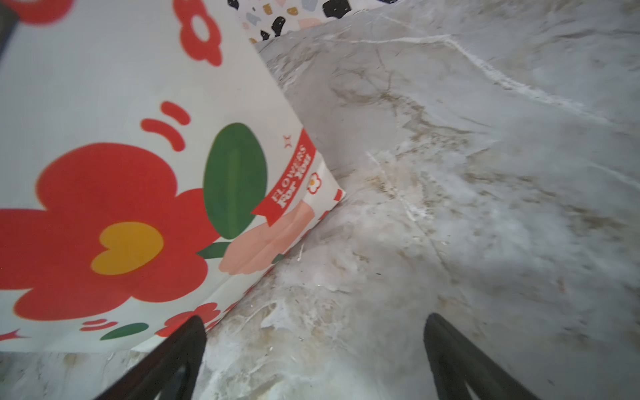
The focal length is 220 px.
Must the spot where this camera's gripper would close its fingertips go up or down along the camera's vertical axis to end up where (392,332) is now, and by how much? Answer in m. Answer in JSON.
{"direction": "down", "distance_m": 0.035}

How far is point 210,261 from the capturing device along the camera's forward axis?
0.140 metres

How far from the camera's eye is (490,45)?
0.770 feet

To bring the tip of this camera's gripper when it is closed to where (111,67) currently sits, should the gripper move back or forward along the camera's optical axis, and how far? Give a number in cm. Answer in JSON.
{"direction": "back", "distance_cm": 2.1}

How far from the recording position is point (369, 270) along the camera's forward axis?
0.179 metres

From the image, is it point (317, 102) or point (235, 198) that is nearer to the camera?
point (235, 198)

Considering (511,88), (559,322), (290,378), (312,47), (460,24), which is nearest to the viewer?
(559,322)

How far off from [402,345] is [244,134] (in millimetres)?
157

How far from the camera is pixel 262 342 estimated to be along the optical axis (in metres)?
0.188

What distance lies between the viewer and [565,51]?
0.647ft

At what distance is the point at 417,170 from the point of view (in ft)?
0.662

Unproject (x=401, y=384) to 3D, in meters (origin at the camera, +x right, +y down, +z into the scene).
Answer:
(0.054, 0.108, 0.139)

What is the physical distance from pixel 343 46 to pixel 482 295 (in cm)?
36.3

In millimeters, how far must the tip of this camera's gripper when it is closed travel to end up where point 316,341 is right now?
92

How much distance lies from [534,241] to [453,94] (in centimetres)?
14.9

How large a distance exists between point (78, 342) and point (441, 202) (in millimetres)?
260

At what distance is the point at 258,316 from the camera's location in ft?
0.656

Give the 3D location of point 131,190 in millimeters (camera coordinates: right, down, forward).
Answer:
(-76, -4, 92)

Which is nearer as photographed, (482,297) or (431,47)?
(482,297)

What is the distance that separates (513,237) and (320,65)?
1.086 feet

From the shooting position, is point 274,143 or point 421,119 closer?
point 274,143

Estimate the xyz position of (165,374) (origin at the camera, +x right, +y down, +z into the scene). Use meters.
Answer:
(-0.047, 0.051, 0.070)

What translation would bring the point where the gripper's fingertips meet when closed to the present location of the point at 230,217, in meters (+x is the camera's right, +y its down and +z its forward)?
(-0.048, -0.041, 0.035)

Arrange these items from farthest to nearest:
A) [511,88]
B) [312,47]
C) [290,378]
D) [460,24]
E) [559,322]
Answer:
1. [312,47]
2. [460,24]
3. [511,88]
4. [290,378]
5. [559,322]

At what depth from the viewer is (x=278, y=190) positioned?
14.5 cm

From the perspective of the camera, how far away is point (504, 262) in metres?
0.146

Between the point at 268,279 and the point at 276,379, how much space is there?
0.073 meters
